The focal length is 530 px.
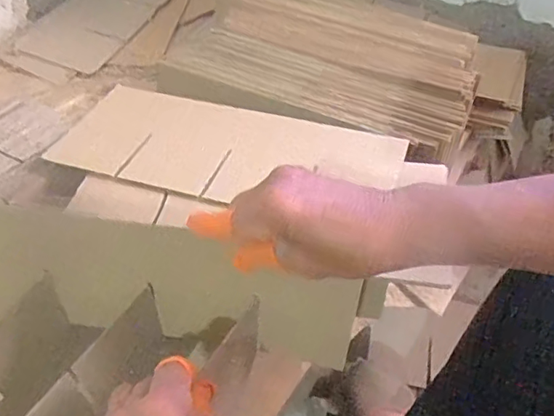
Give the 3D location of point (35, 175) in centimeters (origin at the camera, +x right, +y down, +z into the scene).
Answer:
(-22.4, -3.0, 49.3)

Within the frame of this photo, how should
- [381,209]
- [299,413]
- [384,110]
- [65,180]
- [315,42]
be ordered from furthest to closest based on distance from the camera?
[299,413], [315,42], [384,110], [65,180], [381,209]

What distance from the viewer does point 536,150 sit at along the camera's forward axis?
95.1 centimetres

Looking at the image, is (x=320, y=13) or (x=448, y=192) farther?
(x=320, y=13)

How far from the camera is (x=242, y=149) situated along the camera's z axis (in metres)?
0.50

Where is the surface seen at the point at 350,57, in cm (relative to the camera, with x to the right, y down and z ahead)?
(8.3, -17.0, 60.3)

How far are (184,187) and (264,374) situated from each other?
0.18 metres

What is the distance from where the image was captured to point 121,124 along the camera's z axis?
53.6cm

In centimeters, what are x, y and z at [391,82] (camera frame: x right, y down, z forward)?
(12.2, -13.4, 56.7)

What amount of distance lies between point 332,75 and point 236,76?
0.11 metres

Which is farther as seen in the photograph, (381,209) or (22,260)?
(22,260)

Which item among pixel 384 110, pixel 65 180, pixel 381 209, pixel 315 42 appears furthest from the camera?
pixel 315 42

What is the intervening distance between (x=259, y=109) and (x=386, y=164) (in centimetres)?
14.9

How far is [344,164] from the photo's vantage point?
486 mm

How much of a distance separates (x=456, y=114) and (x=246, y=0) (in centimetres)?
33.1

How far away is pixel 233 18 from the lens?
671 mm

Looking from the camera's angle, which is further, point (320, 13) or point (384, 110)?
point (320, 13)

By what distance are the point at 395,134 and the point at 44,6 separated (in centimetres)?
71.9

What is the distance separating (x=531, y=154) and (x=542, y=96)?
4.56 inches

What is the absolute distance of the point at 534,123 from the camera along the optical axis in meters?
0.92

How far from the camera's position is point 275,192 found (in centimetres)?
29.8

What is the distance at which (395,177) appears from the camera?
47.8 centimetres

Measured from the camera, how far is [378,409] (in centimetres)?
68.6
